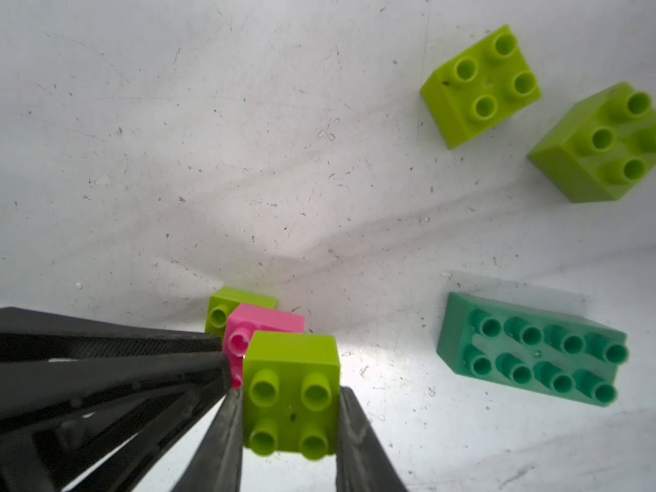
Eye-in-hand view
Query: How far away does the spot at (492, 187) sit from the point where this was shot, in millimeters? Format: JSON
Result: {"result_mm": 143}
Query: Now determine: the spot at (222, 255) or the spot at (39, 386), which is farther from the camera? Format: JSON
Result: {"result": "spot at (222, 255)"}
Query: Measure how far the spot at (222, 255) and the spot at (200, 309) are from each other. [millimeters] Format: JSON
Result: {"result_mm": 31}
